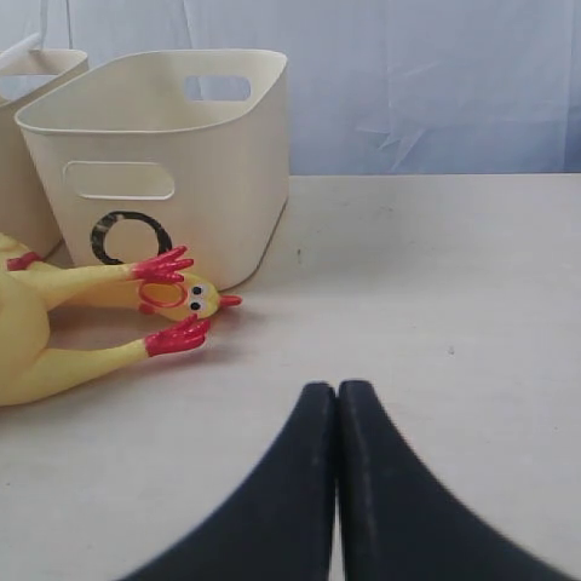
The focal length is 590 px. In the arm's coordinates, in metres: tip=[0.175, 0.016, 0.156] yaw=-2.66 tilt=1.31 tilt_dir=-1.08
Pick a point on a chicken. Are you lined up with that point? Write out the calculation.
Chicken: pixel (6, 291)
Going straight down, the gripper lands: below the image
Gap right in the image ≈ -0.200 m
Gap up in the image ≈ 0.211 m
Image right, in the arm's axes = (cos(yaw), sin(yaw)) = (cos(-2.66), sin(-2.66)) = (-0.886, -0.463)
Image up, in the arm's axes = (-sin(yaw), cos(yaw)) = (0.463, -0.886)
Move = gap right · image right + gap up · image up = -0.200 · (-0.886, -0.463) + 0.211 · (0.463, -0.886) = (0.275, -0.094) m
Target = tip + move = (0.175, 0.016) + (0.275, -0.094) = (0.450, -0.078) m
Distance to move = √(0.275² + (-0.094)²) = 0.291 m
Lined up (within 0.02 m)? 0.291 ≥ 0.02, so no
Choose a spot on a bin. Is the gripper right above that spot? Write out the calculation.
Bin: pixel (149, 170)
Going straight down, the gripper lands: below the image
Gap right in the image ≈ -0.141 m
Gap up in the image ≈ 0.337 m
Image right, in the arm's axes = (cos(yaw), sin(yaw)) = (cos(-2.66), sin(-2.66)) = (-0.886, -0.463)
Image up, in the arm's axes = (-sin(yaw), cos(yaw)) = (0.463, -0.886)
Move = gap right · image right + gap up · image up = -0.141 · (-0.886, -0.463) + 0.337 · (0.463, -0.886) = (0.281, -0.233) m
Target = tip + move = (0.175, 0.016) + (0.281, -0.233) = (0.456, -0.217) m
Distance to move = √(0.281² + (-0.233)²) = 0.365 m
Lined up (within 0.02 m)? 0.365 ≥ 0.02, so no
